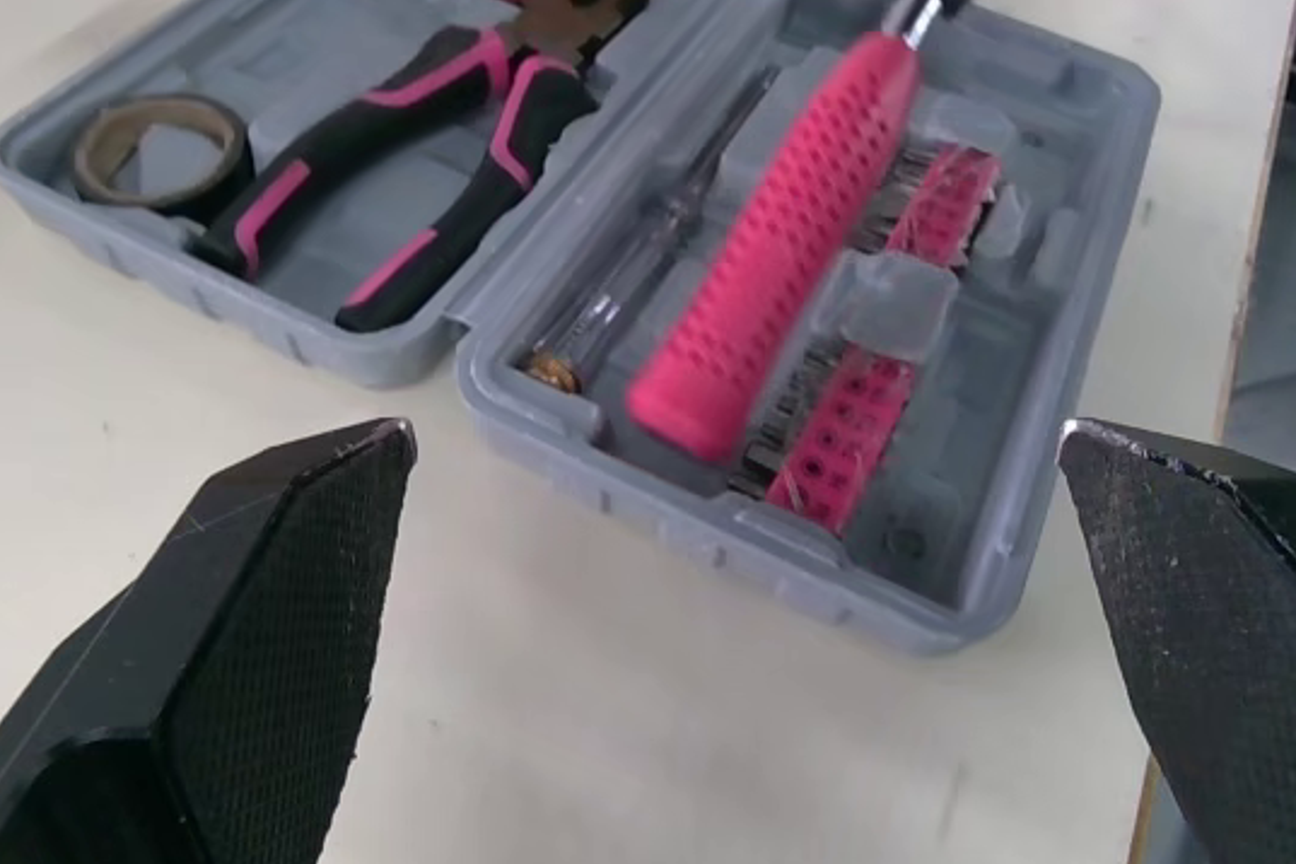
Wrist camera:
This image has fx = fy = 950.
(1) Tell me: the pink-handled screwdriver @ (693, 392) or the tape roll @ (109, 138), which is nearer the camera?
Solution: the pink-handled screwdriver
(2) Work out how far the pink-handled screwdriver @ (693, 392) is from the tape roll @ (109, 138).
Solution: 16.4 cm
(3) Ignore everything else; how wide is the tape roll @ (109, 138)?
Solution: 4.3 cm
